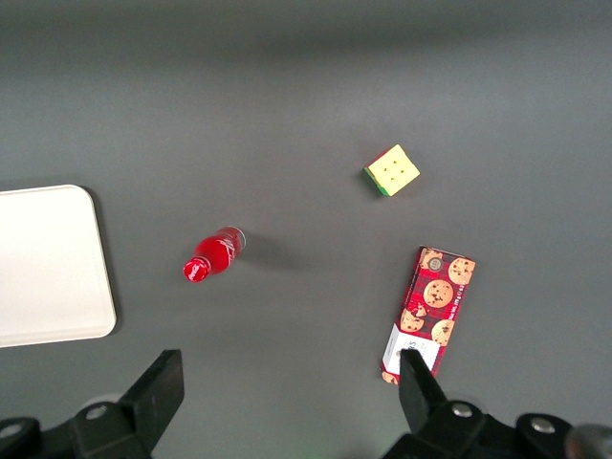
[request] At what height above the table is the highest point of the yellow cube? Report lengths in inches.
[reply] It reaches 2.1 in.
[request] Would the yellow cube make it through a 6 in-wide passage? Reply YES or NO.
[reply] YES.
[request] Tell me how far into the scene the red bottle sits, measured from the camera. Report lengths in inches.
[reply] Its depth is about 19.1 in.
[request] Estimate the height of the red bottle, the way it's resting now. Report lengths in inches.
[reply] Its top is 7.0 in up.
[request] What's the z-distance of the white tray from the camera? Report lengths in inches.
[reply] The white tray sits about 24.7 in away.
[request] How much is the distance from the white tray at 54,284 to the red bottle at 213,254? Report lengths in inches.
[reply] I get 13.7 in.
